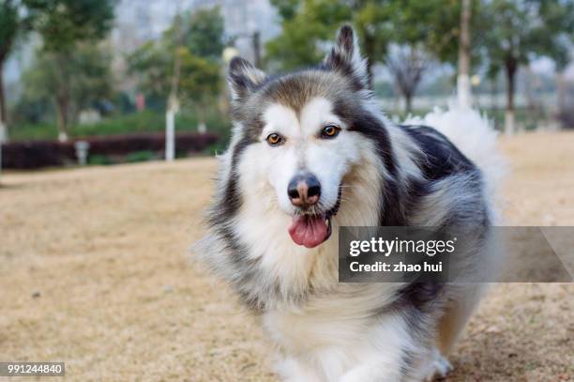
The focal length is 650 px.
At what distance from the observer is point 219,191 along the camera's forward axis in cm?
283

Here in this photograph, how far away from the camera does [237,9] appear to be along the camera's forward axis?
37.9m

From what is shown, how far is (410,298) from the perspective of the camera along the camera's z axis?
2.57m

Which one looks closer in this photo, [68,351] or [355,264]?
[355,264]

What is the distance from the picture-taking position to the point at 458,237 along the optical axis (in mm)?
2877

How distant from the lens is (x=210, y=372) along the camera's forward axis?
3.74 metres

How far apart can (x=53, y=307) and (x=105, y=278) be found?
933mm

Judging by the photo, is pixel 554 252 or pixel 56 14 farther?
pixel 56 14

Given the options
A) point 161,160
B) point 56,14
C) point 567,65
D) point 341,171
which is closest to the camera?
point 341,171

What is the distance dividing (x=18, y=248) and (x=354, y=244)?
627 cm

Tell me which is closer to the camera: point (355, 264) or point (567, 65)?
point (355, 264)

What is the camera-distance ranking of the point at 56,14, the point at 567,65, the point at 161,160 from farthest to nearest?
the point at 567,65, the point at 161,160, the point at 56,14

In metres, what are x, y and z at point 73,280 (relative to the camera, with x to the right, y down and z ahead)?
(-2.05, 0.86, 6.20)

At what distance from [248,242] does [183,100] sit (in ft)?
108

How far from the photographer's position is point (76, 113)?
127ft

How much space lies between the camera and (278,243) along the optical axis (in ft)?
8.45

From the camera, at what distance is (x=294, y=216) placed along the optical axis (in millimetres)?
2342

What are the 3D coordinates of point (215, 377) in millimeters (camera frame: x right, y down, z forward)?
(-405, 1055, 3652)

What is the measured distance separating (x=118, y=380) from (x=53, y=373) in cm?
46

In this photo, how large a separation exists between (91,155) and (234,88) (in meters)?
22.0

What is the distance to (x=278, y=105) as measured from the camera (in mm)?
2506

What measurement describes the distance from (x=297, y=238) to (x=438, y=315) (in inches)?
32.0

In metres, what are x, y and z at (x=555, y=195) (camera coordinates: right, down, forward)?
(3.81, 0.07, 9.16)
